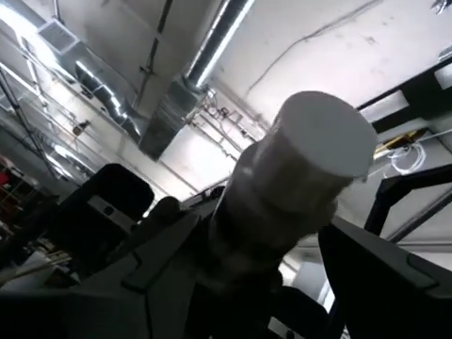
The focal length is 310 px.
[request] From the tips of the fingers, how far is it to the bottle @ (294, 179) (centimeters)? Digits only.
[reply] 4.4
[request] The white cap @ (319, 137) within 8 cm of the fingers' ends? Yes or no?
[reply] yes
